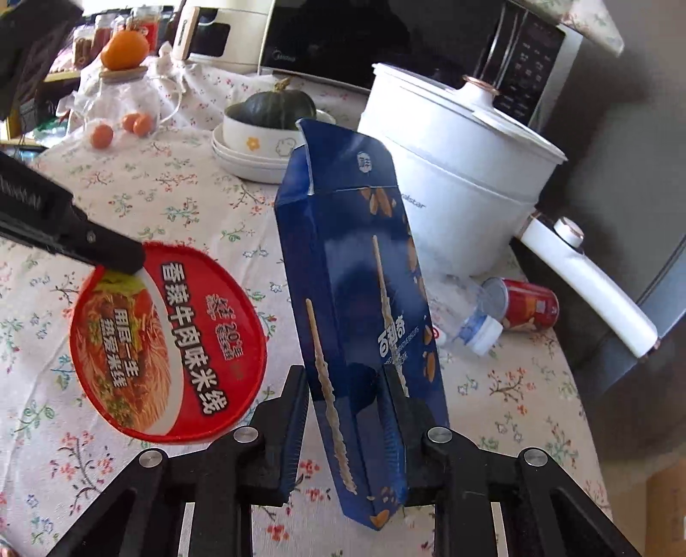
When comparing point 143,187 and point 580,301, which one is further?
point 580,301

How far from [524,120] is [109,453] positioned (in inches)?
23.83

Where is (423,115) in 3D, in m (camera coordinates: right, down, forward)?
(0.065, -0.144, 0.232)

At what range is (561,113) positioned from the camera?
0.54 metres

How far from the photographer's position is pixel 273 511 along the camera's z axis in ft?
0.44

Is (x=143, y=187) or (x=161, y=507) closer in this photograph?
(x=161, y=507)

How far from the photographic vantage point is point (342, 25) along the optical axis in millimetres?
351

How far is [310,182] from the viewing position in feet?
0.29

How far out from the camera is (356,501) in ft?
0.33

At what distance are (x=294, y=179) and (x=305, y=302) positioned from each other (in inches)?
1.48

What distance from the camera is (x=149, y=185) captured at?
1.015ft

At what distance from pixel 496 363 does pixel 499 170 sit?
0.553 ft

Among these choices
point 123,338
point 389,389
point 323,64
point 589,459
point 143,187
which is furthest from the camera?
point 323,64

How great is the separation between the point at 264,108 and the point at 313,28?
186 millimetres

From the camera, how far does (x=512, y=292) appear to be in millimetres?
266

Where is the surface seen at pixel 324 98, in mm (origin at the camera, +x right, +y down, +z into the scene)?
(-33, -311, 455)

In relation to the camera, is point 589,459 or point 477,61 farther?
point 477,61

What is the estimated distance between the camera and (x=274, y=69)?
0.41 m

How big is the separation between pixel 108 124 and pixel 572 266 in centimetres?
64.3

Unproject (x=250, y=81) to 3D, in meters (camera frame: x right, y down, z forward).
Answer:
(-0.163, -0.360, 0.451)

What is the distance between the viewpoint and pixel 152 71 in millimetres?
432

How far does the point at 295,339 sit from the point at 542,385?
23.2cm

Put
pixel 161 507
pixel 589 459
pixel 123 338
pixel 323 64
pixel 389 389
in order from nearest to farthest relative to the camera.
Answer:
1. pixel 161 507
2. pixel 389 389
3. pixel 123 338
4. pixel 589 459
5. pixel 323 64
